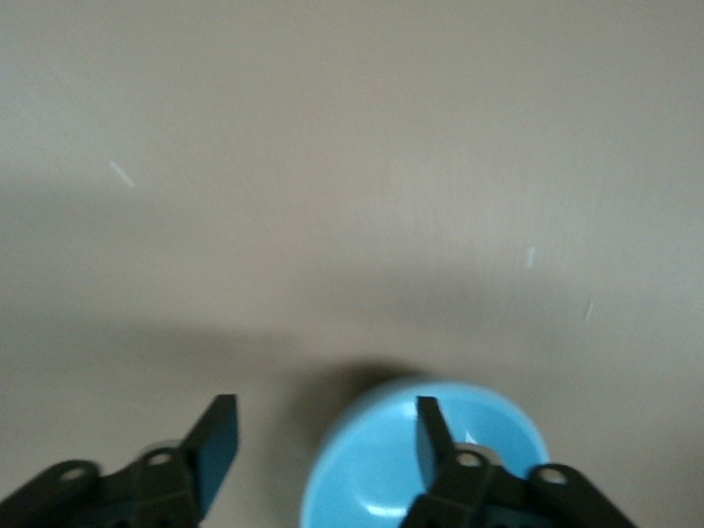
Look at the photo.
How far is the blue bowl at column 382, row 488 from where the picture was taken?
263 millimetres
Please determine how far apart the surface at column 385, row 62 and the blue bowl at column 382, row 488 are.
248 millimetres
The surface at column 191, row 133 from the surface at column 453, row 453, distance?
194 millimetres
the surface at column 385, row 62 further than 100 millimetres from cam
yes
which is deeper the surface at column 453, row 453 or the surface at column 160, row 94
the surface at column 160, row 94
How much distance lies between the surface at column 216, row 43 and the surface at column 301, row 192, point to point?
86 millimetres
